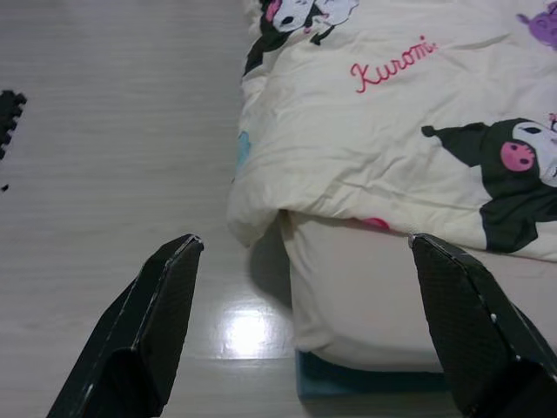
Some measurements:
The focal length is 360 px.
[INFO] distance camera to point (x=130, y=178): 91 centimetres
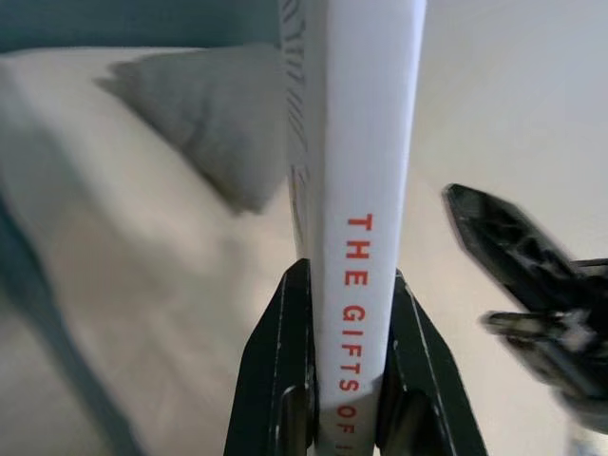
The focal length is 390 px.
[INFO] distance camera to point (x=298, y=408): 6 centimetres
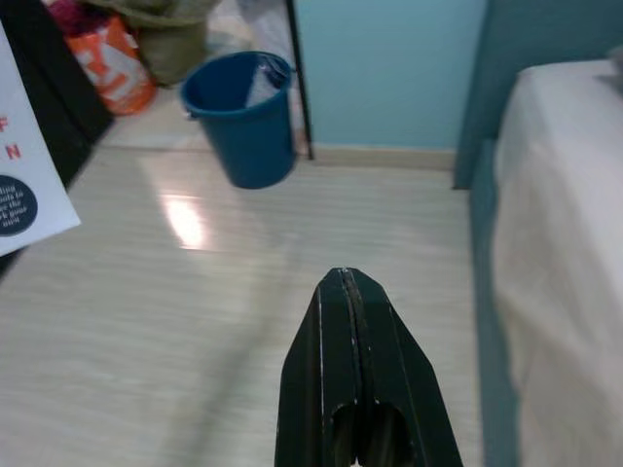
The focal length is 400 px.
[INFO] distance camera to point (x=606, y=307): 38 centimetres
